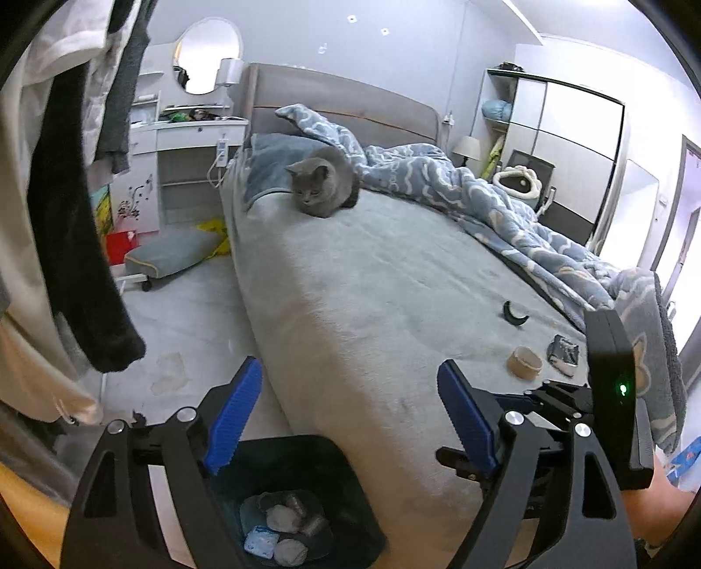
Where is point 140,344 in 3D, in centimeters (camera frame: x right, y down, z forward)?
(-36.9, 9.6, 36.7)

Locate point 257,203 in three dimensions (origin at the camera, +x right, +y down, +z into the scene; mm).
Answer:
(-286, -274, 785)

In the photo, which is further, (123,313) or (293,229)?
(293,229)

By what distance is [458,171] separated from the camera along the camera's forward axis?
2.880 ft

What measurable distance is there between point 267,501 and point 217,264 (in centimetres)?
105.0

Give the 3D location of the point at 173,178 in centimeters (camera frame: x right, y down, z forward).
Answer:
(-105.7, -67.4, 127.9)

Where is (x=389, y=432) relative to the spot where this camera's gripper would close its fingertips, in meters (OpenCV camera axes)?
(0.043, 0.112, 0.116)

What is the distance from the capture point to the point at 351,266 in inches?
18.14

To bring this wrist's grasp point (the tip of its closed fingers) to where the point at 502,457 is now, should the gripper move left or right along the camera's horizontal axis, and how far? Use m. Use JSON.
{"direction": "right", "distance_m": 0.045}

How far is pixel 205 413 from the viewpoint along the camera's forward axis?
0.239 ft

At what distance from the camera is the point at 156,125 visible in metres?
0.88

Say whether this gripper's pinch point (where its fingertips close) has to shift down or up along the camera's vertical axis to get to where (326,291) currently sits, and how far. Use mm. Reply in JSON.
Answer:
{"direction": "up", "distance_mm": 33}

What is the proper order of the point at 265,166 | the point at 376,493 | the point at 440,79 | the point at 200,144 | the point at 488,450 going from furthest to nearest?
the point at 440,79 > the point at 200,144 > the point at 265,166 > the point at 376,493 > the point at 488,450

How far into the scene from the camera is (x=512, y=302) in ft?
1.44

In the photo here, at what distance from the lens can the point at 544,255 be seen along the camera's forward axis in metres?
0.55

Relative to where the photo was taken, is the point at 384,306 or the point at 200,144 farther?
the point at 200,144

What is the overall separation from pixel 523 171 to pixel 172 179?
246.1cm

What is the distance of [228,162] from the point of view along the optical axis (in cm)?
121.6

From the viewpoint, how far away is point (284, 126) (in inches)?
51.04

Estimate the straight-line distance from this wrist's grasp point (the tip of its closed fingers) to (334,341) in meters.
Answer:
0.22

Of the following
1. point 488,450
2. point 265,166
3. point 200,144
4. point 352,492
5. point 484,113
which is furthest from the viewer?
point 484,113

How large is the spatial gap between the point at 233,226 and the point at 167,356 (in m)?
0.55

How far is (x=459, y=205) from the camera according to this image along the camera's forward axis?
2.919ft

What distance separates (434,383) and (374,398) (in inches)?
2.70

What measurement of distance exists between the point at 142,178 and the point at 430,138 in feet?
6.62

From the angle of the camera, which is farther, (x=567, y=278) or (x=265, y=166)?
(x=265, y=166)

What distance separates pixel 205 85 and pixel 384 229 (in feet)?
4.88
